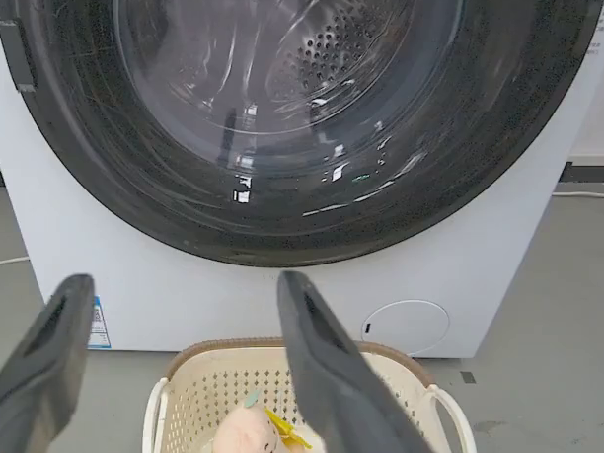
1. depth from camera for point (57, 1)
39.5 cm.
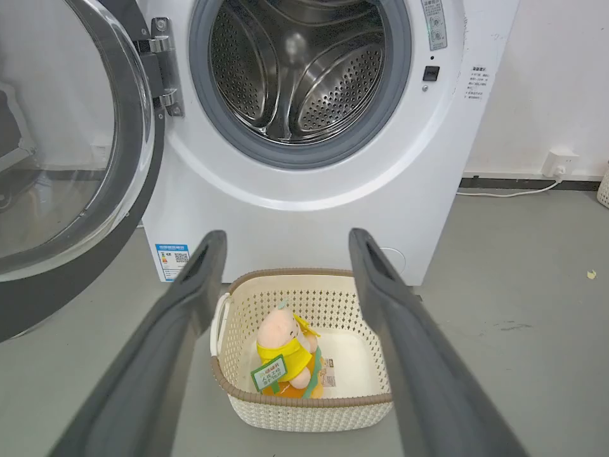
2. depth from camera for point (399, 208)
60.3 cm.
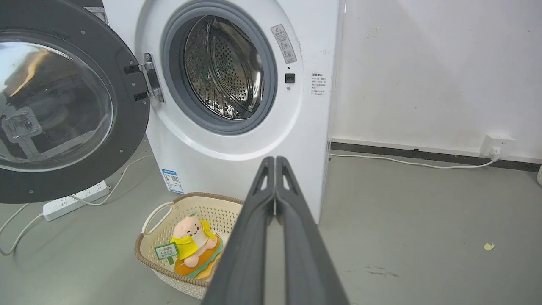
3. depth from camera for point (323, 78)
44.2 cm.
